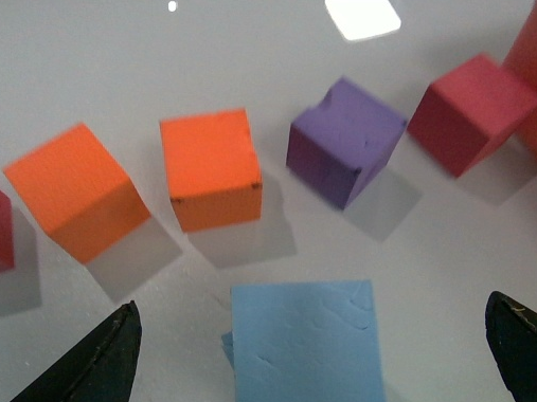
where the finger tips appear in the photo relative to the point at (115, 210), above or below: Below.
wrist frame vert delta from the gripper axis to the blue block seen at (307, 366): 2.6 inches down.
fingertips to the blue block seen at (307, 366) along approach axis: 1.4 inches.
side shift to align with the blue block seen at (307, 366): 0.3 inches to the right.
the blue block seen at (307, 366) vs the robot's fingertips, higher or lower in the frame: Lower.
